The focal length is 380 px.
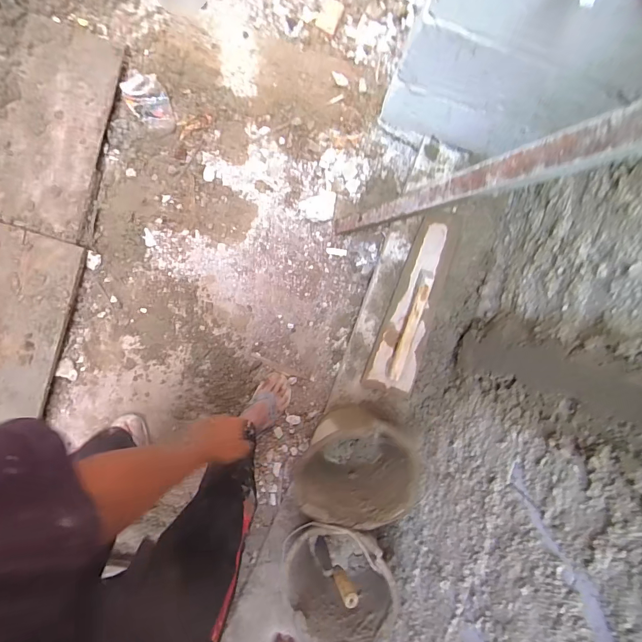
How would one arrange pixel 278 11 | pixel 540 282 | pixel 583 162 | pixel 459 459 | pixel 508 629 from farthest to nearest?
pixel 278 11 → pixel 459 459 → pixel 540 282 → pixel 508 629 → pixel 583 162

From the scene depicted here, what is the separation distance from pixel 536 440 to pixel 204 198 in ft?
3.195

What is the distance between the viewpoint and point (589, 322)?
64.0cm

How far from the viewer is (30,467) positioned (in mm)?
245

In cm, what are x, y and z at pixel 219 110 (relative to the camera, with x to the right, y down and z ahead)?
(-27.4, -57.1, 101.8)

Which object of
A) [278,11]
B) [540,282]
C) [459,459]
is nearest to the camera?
[540,282]

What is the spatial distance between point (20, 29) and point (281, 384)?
3.617 feet

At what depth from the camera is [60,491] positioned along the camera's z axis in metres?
0.259

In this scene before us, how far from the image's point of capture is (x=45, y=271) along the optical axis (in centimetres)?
96.4

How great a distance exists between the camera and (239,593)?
1126mm

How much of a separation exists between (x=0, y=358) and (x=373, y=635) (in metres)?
1.153

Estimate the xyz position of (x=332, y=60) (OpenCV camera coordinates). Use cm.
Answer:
(3.2, -70.6, 101.5)

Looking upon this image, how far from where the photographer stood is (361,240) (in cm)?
107.4

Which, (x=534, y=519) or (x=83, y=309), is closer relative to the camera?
(x=534, y=519)

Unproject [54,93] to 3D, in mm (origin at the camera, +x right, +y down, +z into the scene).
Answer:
(-663, -565, 937)

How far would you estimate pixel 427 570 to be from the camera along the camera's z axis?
0.871 metres

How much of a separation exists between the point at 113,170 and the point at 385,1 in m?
0.863

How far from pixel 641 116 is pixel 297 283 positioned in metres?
0.817

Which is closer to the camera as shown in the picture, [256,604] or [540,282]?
[540,282]

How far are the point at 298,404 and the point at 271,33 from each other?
3.374ft

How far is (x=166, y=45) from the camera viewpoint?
0.977m

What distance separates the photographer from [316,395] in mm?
1123

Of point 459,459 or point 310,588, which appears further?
point 310,588
